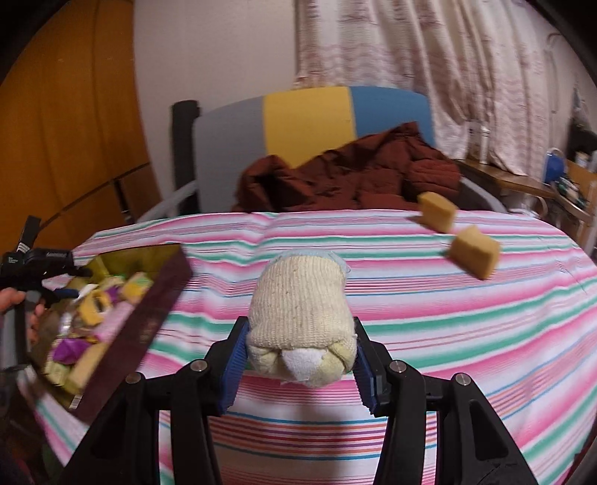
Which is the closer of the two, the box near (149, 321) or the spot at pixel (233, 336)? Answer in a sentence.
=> Between the box near (149, 321) and the spot at pixel (233, 336), the lens is nearest to the spot at pixel (233, 336).
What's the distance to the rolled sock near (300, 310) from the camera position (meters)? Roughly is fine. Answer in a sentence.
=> Seen from the camera, the rolled sock near (300, 310) lies at a depth of 0.10 m.
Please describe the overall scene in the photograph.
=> A black gripper holds a cream-coloured rolled fabric item above a table covered with a striped cloth in pink, green, white and blue. Two tan blocks rest on the table, and an open box filled with assorted items is on the left, beside a hand and another black device. Behind the table are a chair with a grey, yellow and blue back, a dark reddish-brown cloth draped on it, and patterned curtains.
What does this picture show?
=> The picture shows a black gripper holding a pale, bundled knitted item over a table with a striped cloth, with an open box of items and two tan blocks nearby.
